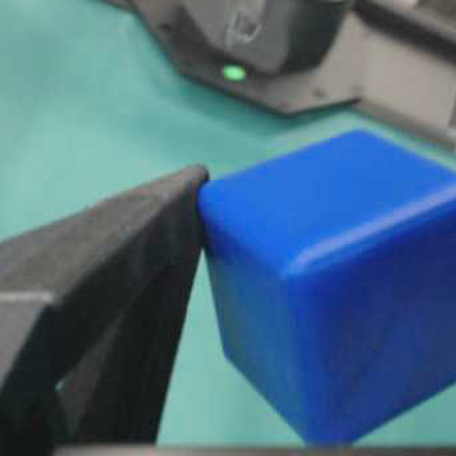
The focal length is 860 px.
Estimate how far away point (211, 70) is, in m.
0.61
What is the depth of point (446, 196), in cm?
14.1
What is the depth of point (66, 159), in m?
0.53
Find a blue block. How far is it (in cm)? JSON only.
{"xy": [349, 277], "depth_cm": 13.4}
